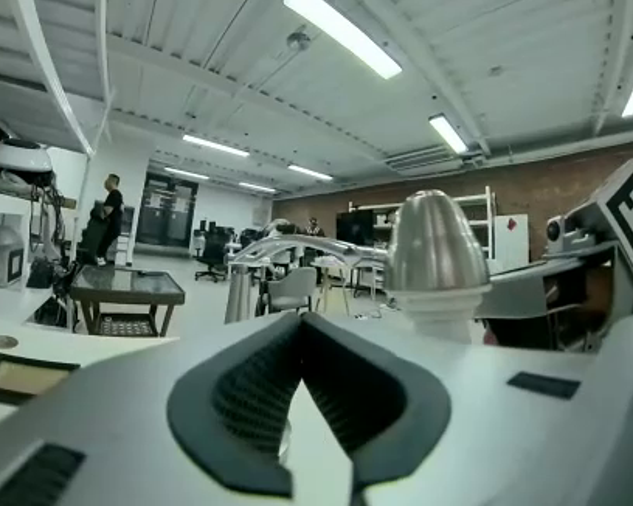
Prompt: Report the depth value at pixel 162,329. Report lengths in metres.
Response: 1.240

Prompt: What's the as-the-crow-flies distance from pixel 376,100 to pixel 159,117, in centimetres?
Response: 357.9

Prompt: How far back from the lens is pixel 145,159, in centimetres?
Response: 394.1

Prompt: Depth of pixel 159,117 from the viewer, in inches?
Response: 118.9

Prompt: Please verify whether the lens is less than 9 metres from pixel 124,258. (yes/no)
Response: Yes.

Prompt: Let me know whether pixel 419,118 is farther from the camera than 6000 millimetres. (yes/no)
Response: No.

